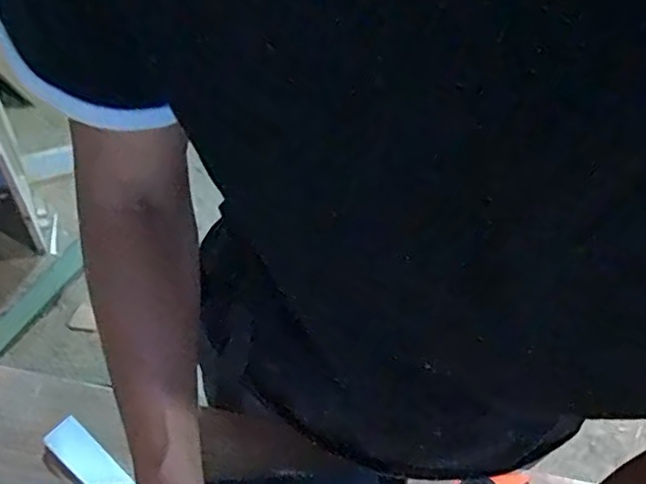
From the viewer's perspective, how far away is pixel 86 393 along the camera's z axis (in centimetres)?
64.4

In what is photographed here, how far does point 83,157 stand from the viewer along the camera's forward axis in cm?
40.1

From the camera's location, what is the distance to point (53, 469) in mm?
604

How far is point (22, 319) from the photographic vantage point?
4.723 ft

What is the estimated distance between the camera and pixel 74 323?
1446 millimetres

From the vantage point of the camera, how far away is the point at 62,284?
4.976ft

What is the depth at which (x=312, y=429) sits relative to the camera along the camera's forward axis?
0.523 meters

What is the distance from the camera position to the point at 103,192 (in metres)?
0.404

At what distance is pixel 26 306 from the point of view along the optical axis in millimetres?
1462
